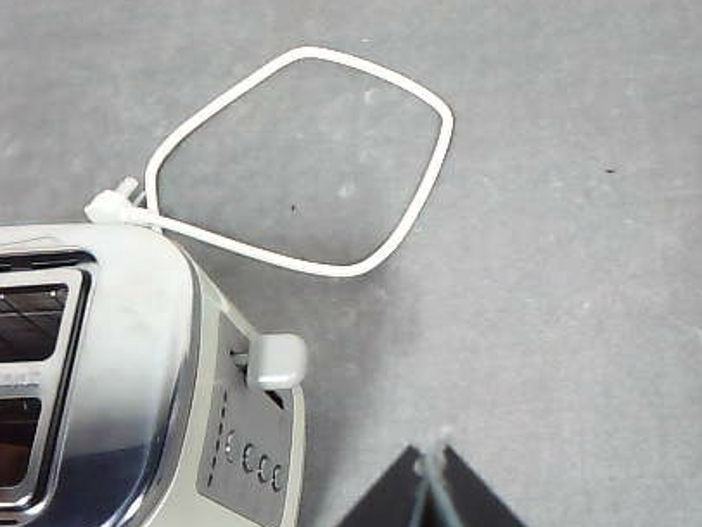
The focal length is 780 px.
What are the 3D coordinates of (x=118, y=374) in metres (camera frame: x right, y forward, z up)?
(-0.094, 0.331, -0.046)

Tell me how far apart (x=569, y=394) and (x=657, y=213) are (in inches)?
5.60

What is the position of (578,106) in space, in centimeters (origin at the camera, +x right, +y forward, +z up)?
(16.6, 56.2, 11.5)

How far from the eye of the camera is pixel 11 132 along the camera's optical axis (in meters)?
0.676

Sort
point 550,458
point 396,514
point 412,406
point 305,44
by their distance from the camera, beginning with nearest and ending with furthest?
point 396,514 < point 550,458 < point 412,406 < point 305,44

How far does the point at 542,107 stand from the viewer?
0.569 metres

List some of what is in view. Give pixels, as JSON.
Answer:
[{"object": "white cable", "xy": [448, 128]}]

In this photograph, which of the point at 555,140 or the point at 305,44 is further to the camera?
the point at 305,44

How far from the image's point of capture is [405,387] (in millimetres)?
490

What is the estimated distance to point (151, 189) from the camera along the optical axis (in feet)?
2.002

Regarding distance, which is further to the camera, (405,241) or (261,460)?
(405,241)

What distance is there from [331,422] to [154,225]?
20.3 cm

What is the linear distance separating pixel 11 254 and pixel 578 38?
427mm

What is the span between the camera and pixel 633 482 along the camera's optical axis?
1.404 feet

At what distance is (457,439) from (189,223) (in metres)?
0.259

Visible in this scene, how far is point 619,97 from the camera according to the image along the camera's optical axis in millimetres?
557

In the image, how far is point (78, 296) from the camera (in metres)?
0.353

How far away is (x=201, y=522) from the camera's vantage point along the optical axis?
0.337 meters
